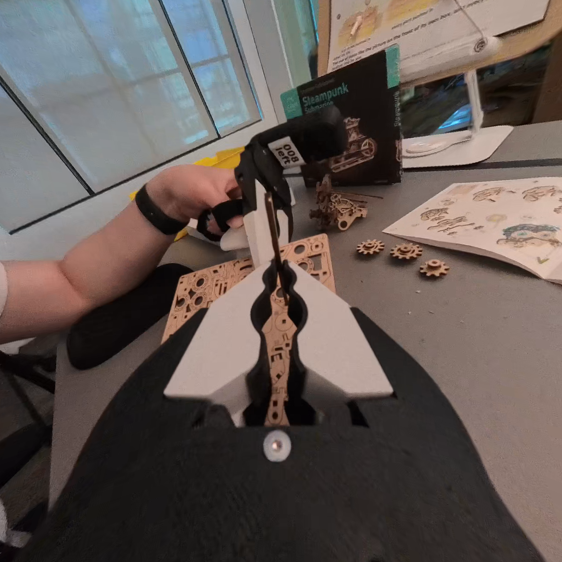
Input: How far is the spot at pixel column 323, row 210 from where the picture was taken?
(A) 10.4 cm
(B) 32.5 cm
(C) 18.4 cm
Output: (B)
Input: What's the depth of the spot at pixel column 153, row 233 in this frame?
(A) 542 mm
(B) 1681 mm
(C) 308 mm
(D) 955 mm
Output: (C)
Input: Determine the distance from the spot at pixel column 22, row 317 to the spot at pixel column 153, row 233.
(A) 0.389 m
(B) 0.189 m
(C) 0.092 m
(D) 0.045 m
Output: (B)
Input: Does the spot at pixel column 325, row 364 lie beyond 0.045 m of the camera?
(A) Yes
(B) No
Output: (A)
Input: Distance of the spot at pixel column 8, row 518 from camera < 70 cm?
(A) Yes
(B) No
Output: (B)
